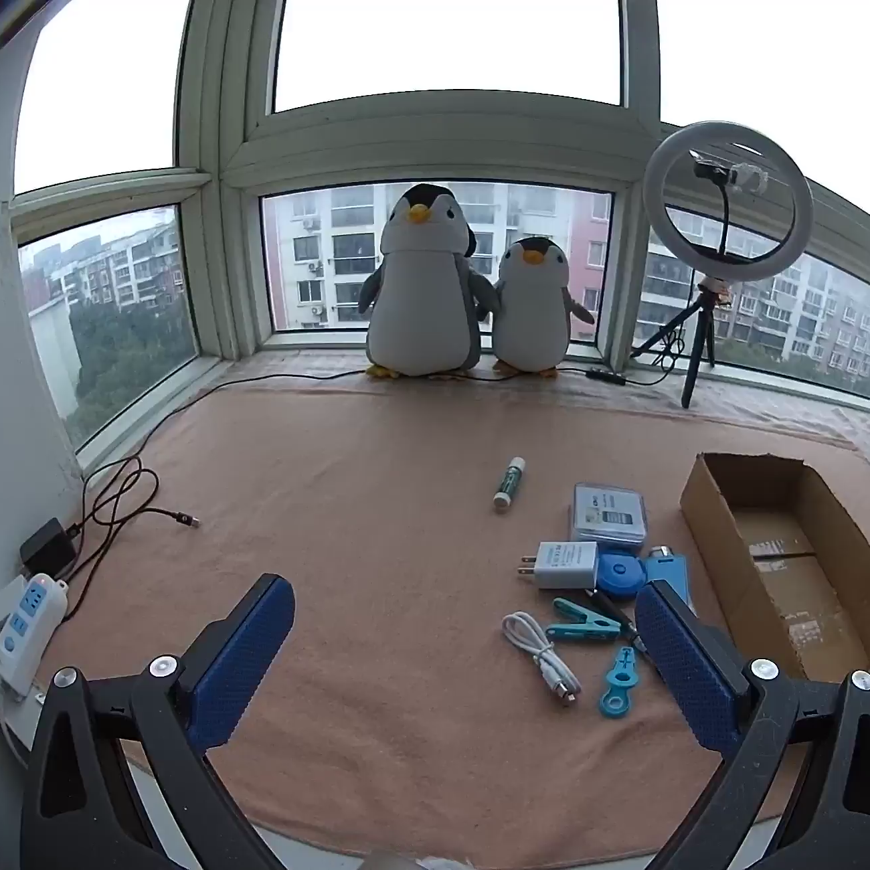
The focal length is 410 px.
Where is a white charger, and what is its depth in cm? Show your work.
Location: (565, 563)
Edge pixels: (557, 589), (558, 541)
Size in pixels = √((558 - 557)² + (589 - 541)²) = 48 px
Real size ≈ 3.8 cm
Depth = focal length · real size / size in pixels = 410 · 3.8 / 48 = 32.5 cm
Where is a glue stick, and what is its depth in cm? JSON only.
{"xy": [508, 482], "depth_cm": 40.1}
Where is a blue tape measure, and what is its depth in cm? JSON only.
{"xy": [622, 574], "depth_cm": 30.8}
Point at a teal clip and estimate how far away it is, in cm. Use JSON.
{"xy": [581, 620], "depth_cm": 28.3}
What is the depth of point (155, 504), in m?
0.366
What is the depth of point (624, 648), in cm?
25.6
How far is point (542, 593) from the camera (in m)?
0.310
